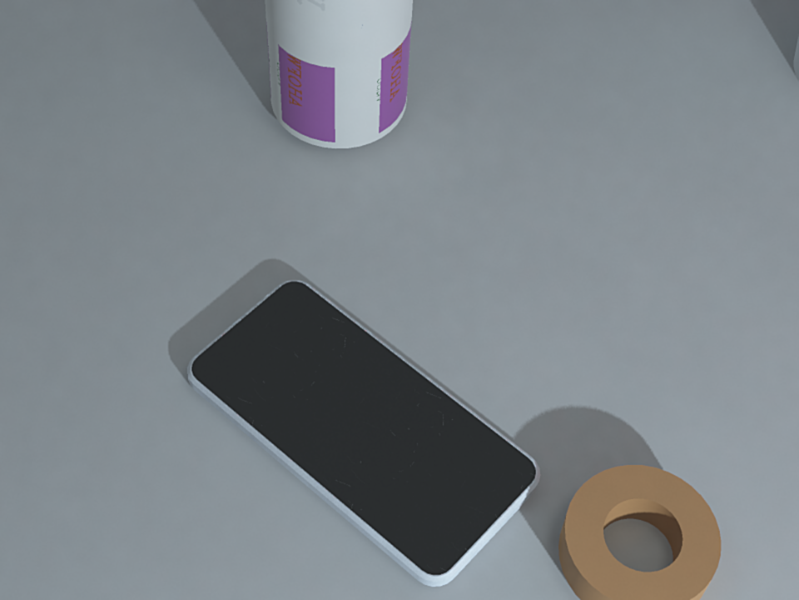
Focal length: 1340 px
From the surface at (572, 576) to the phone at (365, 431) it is 10.6cm.
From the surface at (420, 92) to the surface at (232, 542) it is 26.6cm.
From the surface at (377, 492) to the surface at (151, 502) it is 9.5cm.
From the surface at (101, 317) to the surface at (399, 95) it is 18.0cm.
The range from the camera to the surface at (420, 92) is 69.6cm.
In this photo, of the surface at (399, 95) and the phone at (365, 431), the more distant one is the surface at (399, 95).
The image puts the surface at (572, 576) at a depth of 53.7cm.
